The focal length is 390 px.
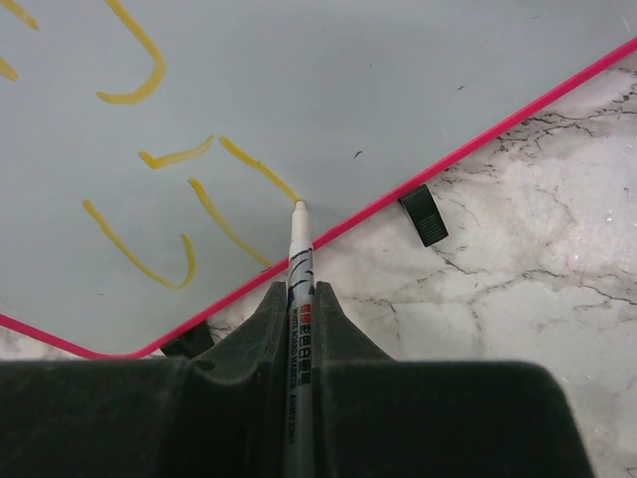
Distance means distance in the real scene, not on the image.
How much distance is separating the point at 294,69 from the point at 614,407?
0.208 metres

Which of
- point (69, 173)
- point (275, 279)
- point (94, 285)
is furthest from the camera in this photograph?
point (275, 279)

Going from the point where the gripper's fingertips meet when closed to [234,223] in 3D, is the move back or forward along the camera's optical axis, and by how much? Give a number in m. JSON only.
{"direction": "forward", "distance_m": 0.029}

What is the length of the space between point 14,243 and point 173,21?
10.9 cm

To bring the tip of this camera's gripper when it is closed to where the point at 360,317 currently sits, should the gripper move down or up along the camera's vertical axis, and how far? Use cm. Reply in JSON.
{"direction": "down", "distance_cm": 2.2}

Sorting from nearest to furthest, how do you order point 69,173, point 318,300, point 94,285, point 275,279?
point 318,300 → point 69,173 → point 94,285 → point 275,279

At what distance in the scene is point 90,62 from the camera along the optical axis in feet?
0.420

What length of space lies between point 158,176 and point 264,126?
4.7cm

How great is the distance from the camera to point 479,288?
0.200 m

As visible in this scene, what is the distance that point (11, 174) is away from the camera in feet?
0.462

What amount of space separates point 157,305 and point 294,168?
3.85 inches

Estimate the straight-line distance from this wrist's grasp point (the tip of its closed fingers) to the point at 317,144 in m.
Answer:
0.063

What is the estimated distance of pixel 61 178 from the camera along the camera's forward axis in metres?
0.146

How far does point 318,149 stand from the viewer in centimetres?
16.7

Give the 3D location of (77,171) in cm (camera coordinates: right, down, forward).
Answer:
(-9.2, -2.6, 14.7)

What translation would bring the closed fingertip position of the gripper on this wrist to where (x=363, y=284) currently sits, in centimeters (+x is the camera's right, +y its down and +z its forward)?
(3.0, 0.4, 6.8)

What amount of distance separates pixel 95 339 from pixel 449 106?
0.203 m

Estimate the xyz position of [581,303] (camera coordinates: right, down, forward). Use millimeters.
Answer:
(125, 30, 186)

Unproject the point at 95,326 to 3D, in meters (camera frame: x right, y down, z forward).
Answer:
(-0.112, 0.042, 0.192)

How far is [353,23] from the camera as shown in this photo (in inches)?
5.56

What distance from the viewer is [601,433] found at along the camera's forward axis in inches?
7.13

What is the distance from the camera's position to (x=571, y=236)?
18.9 cm

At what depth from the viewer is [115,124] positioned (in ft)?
0.463

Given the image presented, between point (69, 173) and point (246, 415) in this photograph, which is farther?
point (69, 173)

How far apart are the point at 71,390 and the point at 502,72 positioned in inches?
7.20
